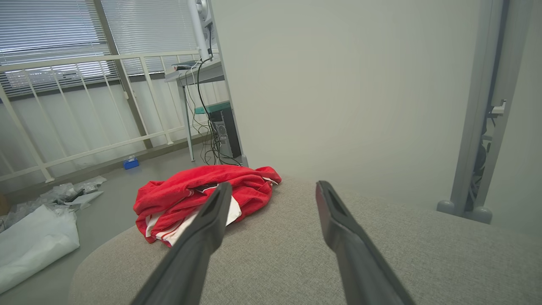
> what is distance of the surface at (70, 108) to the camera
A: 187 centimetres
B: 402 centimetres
A
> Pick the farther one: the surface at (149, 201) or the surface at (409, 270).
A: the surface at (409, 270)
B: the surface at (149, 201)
B
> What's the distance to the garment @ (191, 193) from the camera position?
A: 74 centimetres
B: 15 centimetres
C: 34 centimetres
C
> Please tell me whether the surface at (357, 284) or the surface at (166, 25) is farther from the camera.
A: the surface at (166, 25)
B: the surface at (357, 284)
A
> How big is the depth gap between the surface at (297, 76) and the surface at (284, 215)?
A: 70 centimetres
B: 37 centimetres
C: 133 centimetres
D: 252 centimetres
B
